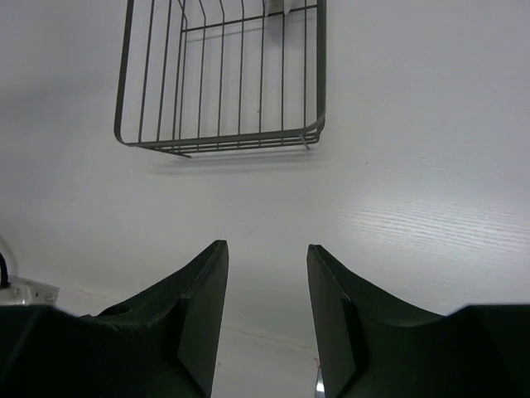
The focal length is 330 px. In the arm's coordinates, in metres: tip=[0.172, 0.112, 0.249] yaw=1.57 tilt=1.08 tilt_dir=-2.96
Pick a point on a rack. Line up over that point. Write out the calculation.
Rack: pixel (219, 75)
Going straight down, the gripper lands at: (334, 261)
Gap right in the image ≈ -0.152 m
Gap up in the image ≈ 0.270 m
Image right, in the arm's axes = (cos(yaw), sin(yaw)) = (cos(1.57), sin(1.57)) = (0.001, 1.000)
Image up, in the arm's axes = (-sin(yaw), cos(yaw)) = (-1.000, 0.001)
Move = gap right × image right + gap up × image up = -0.152 × (0.001, 1.000) + 0.270 × (-1.000, 0.001) = (-0.270, -0.152) m
New position = tip + move = (0.172, 0.112) + (-0.270, -0.152) = (-0.098, -0.040) m
Distance to move = √((-0.270)² + (-0.152)²) = 0.310 m
Lined up before the move (within 0.02 m)? 0.310 ≥ 0.02, so no
